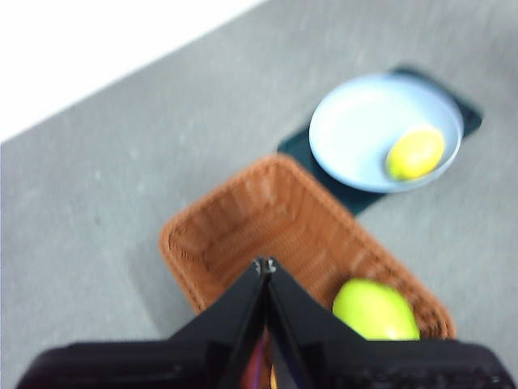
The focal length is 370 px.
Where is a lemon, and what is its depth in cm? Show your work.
Location: (414, 153)
Edge pixels: (403, 135), (427, 173)
Size in the image = √((427 - 403)² + (173 - 135)²) = 45 px
Actual size ≈ 5.7 cm
Distance = focal length × actual size / size in the image = 370 × 5.7 / 45 = 46.9 cm
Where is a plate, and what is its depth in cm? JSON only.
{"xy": [364, 121], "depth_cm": 56.7}
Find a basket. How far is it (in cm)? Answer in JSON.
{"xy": [267, 220], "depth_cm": 49.6}
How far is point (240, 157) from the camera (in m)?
0.572
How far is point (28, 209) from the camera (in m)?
0.582
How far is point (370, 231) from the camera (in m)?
0.472
